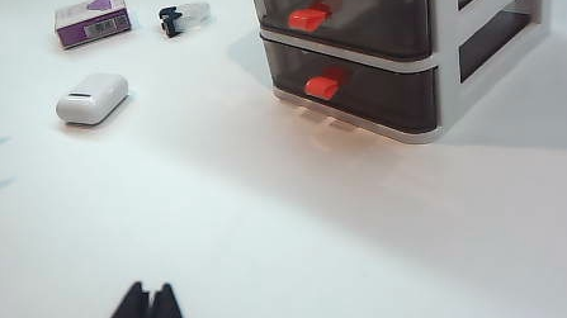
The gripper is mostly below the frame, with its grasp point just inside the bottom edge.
What left-right shift would put the TCP in line with the drawer at x=396, y=100?
Options: right 114 millimeters | left 114 millimeters
right 114 millimeters
how far forward must the claw go to be level with the drawer at x=396, y=100
Options: 47 millimeters | 102 millimeters | 220 millimeters
220 millimeters
